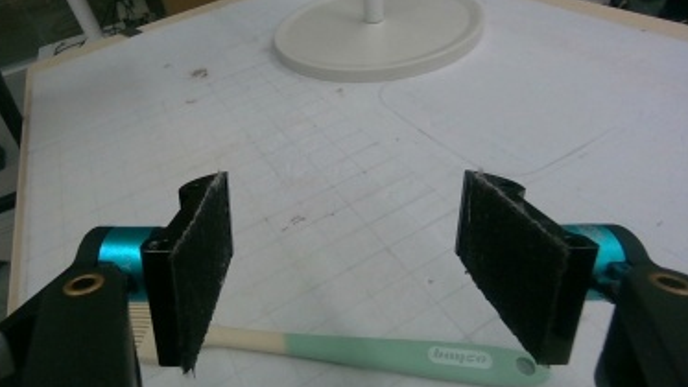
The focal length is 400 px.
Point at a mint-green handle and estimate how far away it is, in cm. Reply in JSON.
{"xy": [454, 362], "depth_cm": 15.8}
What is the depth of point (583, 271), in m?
0.065
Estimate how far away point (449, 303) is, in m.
0.184
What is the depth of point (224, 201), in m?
0.108
